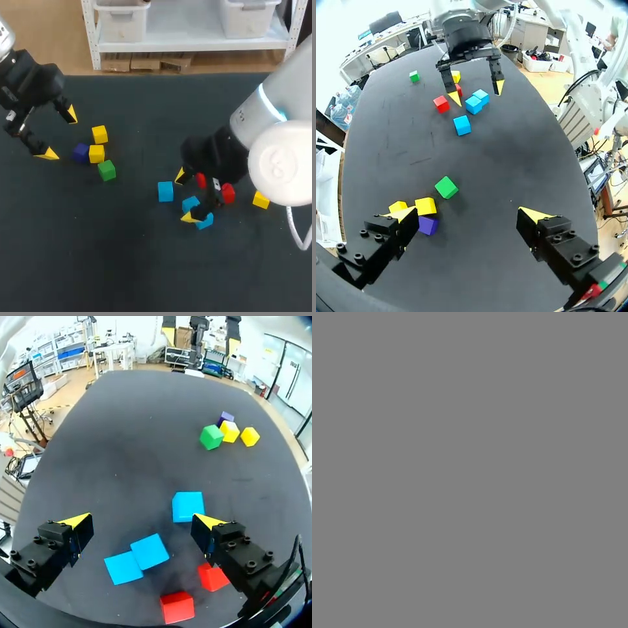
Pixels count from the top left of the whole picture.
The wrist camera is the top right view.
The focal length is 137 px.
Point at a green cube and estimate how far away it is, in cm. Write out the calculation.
Position in the image: (446, 187)
Edge pixels: (440, 180), (452, 196)
Size in the image = √((452 - 440)² + (196 - 180)²) = 20 px
Actual size ≈ 3.6 cm
Depth = focal length · actual size / size in the image = 137 · 3.6 / 20 = 24.7 cm
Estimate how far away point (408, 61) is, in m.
0.51
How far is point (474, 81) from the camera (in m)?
0.38
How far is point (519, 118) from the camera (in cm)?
31.7
